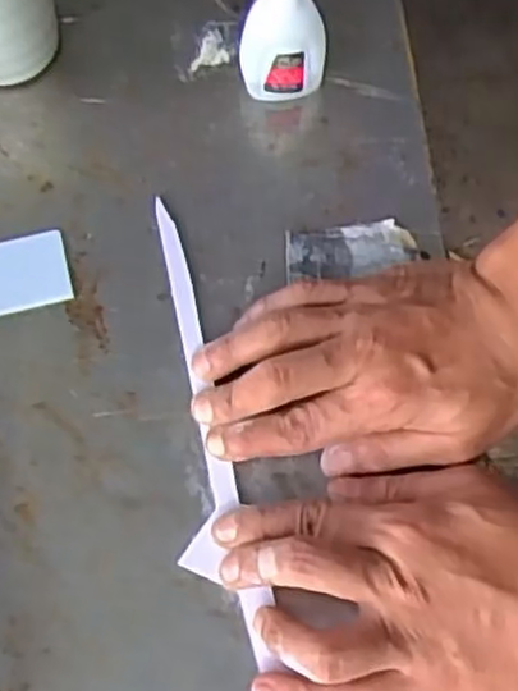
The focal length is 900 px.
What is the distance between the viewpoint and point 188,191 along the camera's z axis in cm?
46.6

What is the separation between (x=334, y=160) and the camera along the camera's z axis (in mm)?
473

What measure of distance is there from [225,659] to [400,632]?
0.260ft

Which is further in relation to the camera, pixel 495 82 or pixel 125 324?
pixel 495 82

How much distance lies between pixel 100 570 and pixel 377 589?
0.124m

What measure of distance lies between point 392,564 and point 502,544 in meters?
0.045

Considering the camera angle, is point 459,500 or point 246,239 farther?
point 246,239

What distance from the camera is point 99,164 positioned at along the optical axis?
47.6cm

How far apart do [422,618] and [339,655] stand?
0.126ft

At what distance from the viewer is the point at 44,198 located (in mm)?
470

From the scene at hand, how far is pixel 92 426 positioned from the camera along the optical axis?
0.425 meters

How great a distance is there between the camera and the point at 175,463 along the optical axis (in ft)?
1.374

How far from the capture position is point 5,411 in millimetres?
429

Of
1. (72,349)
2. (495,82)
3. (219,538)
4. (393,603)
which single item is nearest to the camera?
(393,603)

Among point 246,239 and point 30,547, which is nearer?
point 30,547

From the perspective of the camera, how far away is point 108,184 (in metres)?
0.470

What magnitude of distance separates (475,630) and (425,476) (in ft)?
0.216

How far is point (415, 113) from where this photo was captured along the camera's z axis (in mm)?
486

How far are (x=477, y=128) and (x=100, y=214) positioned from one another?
973 millimetres

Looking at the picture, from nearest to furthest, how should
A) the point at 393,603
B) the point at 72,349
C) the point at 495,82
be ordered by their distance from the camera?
the point at 393,603 < the point at 72,349 < the point at 495,82

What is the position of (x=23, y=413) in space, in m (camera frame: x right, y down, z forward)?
(-0.112, 0.032, 0.428)

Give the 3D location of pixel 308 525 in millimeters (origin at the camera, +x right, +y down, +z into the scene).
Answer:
(21, 77, 389)

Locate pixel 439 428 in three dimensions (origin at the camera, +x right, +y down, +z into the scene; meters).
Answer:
(0.078, 0.035, 0.390)
